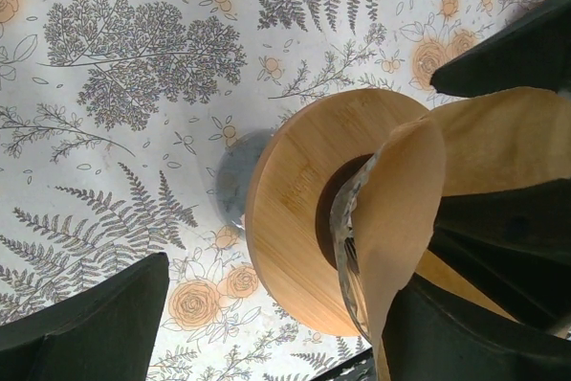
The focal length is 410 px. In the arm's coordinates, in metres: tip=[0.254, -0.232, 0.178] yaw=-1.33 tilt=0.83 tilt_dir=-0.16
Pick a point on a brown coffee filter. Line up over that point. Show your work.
Brown coffee filter: at (405, 212)
Where the gripper would land: (243, 243)
Offset right in the image ~ 0.023 m
Offset up in the image ~ 0.022 m
Image right, in the arm's axes = (cos(yaw), sin(yaw)) = (cos(-1.33), sin(-1.33)) = (0.238, -0.971)
Image up, in the arm's axes = (-sin(yaw), cos(yaw)) = (0.971, 0.238)
Move = offset right * image right + offset up * image up = 0.023 * (0.238, -0.971) + 0.022 * (0.971, 0.238) = (0.027, -0.017) m
Goal = tip + move = (0.254, -0.232) + (0.027, -0.017) = (0.281, -0.249) m
Length of the move = sqrt(0.027**2 + (-0.017)**2) = 0.032 m
Lined up before moving (within 0.02 m)? 0.032 >= 0.02, so no
